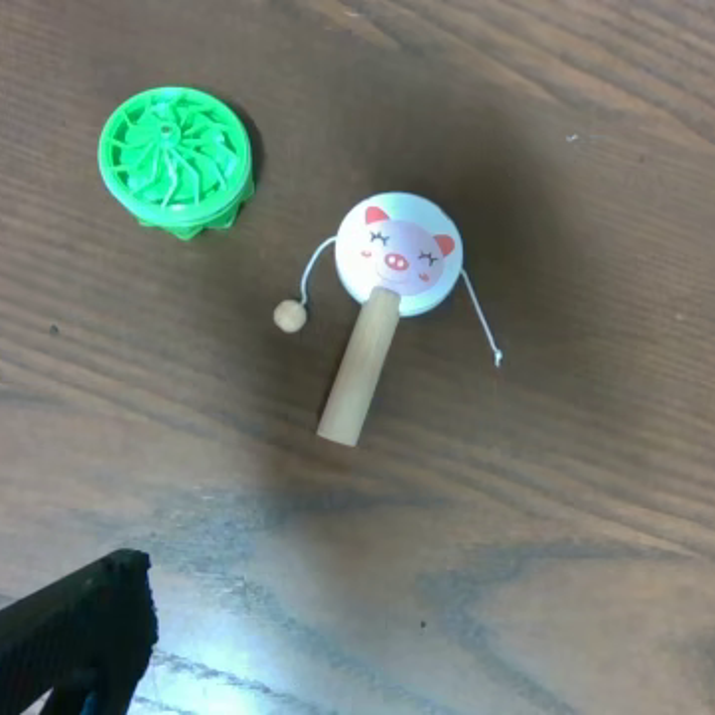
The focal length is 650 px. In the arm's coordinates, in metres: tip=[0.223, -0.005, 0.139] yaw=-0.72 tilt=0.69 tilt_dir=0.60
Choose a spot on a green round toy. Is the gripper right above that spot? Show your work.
Green round toy: pixel (175, 149)
Spot straight below the gripper: (367, 531)
Gap right in the picture ≈ -0.074 m
Gap up in the picture ≈ 0.131 m
Picture right, in the arm's axes = (cos(yaw), sin(yaw)) = (cos(-0.72), sin(-0.72)) = (0.752, -0.659)
Picture up, in the arm's axes = (-sin(yaw), cos(yaw)) = (0.659, 0.752)
Move = gap right · picture right + gap up · picture up = -0.074 · (0.752, -0.659) + 0.131 · (0.659, 0.752) = (0.031, 0.147) m
Goal = tip + move = (0.223, -0.005) + (0.031, 0.147) = (0.254, 0.142) m
Length of the move = √(0.031² + 0.147²) = 0.150 m
Lined up (within 0.02 m)? 0.150 ≥ 0.02, so no
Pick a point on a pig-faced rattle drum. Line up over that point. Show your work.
Pig-faced rattle drum: pixel (400, 251)
Spot straight below the gripper: (367, 531)
Gap right in the picture ≈ 0.008 m
Gap up in the picture ≈ 0.106 m
Picture right, in the arm's axes = (cos(yaw), sin(yaw)) = (cos(-0.72), sin(-0.72)) = (0.752, -0.659)
Picture up, in the arm's axes = (-sin(yaw), cos(yaw)) = (0.659, 0.752)
Move = gap right · picture right + gap up · picture up = 0.008 · (0.752, -0.659) + 0.106 · (0.659, 0.752) = (0.076, 0.074) m
Goal = tip + move = (0.223, -0.005) + (0.076, 0.074) = (0.299, 0.069) m
Length of the move = √(0.076² + 0.074²) = 0.106 m
Lined up before the move (within 0.02 m)? 0.106 ≥ 0.02, so no
